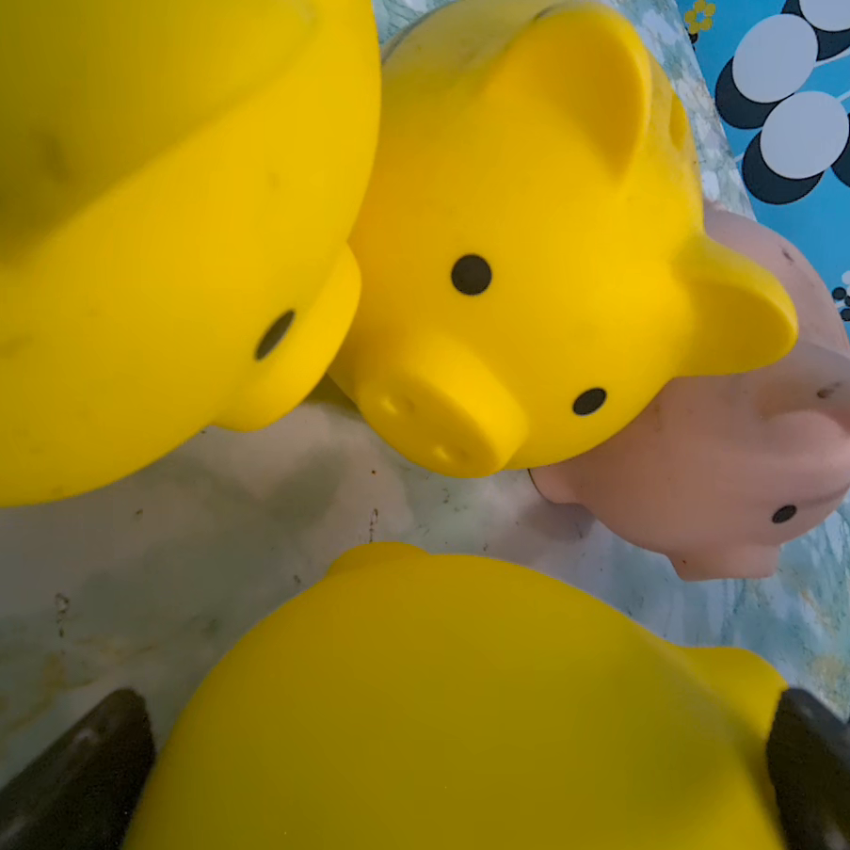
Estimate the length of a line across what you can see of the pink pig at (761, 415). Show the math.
Real size ≈ 8.5 cm
Edge pixels: (670, 556), (834, 306)
Apparent size = sqrt((834 - 670)^2 + (556 - 306)^2) = 299 px
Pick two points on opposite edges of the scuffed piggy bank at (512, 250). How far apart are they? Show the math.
Real size ≈ 9.2 cm
Edge pixels: (397, 42), (613, 432)
Apparent size = sqrt((613 - 397)^2 + (432 - 42)^2) = 446 px
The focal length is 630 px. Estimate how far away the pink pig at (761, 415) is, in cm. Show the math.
Depth = focal length * real size / apparent size = 630 * 8.5 / 299 = 17.9 cm
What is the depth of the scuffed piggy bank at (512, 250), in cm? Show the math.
Depth = focal length * real size / apparent size = 630 * 9.2 / 446 = 13.0 cm
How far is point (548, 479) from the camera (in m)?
0.21
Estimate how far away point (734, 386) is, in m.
0.18
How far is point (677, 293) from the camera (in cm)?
12.9
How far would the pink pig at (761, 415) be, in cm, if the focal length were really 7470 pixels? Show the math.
Depth = focal length * real size / apparent size = 7470 * 8.5 / 299 = 212.4 cm
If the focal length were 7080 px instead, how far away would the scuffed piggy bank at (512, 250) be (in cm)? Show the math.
Depth = focal length * real size / apparent size = 7080 * 9.2 / 446 = 146.0 cm
